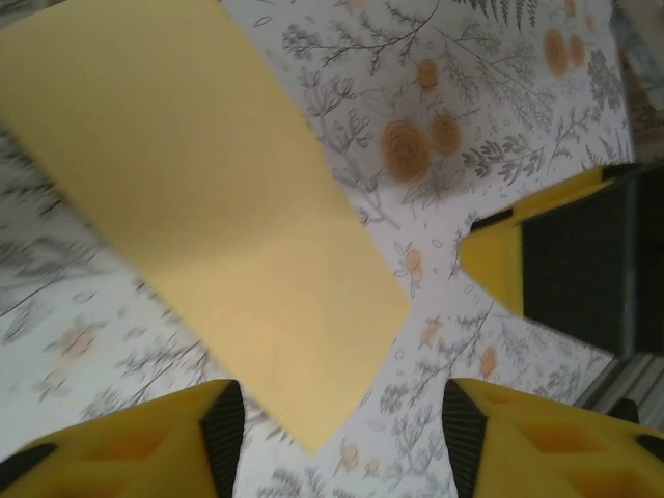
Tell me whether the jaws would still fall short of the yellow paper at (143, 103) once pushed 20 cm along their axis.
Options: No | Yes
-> No
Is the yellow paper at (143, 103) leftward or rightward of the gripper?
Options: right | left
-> left
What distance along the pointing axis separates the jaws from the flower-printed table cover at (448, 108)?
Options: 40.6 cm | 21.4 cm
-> 21.4 cm
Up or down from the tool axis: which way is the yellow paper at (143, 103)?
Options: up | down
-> up
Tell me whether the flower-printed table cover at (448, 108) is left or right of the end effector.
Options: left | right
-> right
